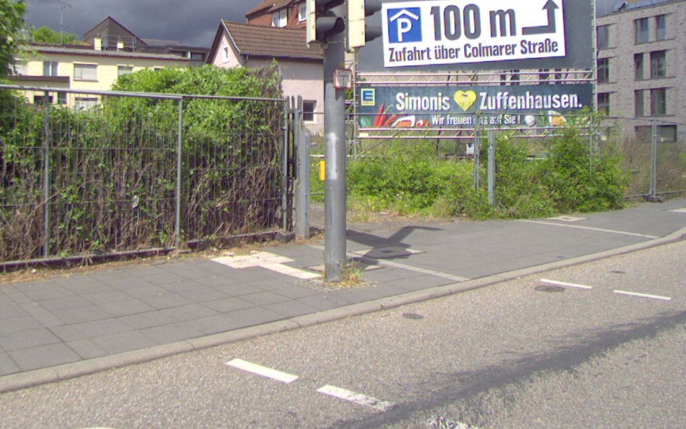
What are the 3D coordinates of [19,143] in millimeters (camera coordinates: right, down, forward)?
(-3586, -731, 6653)

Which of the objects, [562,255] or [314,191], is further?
[314,191]

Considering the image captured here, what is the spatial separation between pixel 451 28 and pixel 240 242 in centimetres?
998

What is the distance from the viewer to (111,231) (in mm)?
7441

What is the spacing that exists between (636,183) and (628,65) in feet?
179

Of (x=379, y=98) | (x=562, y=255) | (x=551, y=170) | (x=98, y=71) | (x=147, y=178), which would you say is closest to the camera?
(x=147, y=178)

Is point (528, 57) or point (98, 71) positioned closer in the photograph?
point (528, 57)

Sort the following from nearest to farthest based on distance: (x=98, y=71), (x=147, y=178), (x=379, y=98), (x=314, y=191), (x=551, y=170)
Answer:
(x=147, y=178) < (x=551, y=170) < (x=314, y=191) < (x=379, y=98) < (x=98, y=71)

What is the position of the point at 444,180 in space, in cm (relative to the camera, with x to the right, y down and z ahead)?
(197, -68, 1316)

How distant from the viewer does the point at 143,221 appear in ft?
24.7

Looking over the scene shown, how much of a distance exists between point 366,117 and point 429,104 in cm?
163

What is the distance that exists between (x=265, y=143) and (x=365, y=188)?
19.5 ft

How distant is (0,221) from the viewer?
6365mm

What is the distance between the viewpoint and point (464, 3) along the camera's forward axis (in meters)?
16.3

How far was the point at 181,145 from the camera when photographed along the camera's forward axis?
7705 millimetres

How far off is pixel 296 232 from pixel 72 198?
11.1 feet

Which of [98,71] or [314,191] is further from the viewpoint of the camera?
[98,71]

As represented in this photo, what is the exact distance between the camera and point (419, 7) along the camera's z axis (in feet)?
52.9

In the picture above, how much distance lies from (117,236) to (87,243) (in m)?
0.39

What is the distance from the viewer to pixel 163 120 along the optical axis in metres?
7.90

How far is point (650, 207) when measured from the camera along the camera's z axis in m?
14.8

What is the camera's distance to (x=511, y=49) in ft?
54.0

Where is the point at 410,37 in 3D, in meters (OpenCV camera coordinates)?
(1.69, -4.29, 16.18)
